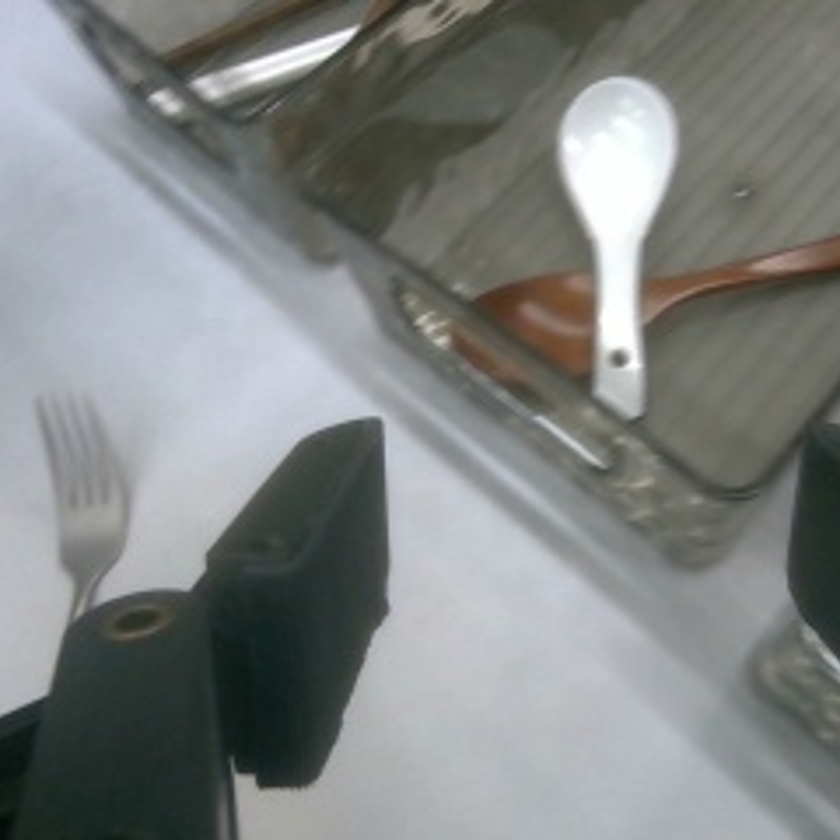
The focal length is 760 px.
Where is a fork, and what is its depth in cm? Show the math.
Position in the image: (92, 491)
Endpoints: (56, 509), (128, 497)
Size in the image = √((128 - 56)² + (509 - 497)²) = 73 px
True size ≈ 2.7 cm
Distance = focal length × true size / size in the image = 760 × 2.7 / 73 = 28.1 cm
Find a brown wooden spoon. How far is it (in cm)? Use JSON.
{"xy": [540, 306], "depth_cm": 25.3}
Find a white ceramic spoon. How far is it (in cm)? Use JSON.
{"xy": [617, 131], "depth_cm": 28.1}
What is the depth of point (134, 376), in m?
0.286
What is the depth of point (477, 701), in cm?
22.7
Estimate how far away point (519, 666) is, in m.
0.230
